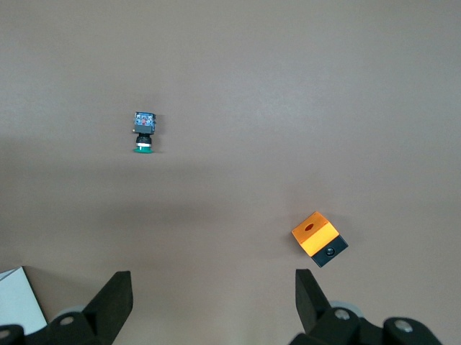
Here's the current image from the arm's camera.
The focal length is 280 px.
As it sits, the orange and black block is 76 mm tall.
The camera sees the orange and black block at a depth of 532 mm.
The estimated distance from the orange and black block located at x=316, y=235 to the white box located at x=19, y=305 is 617 mm.
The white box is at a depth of 566 mm.
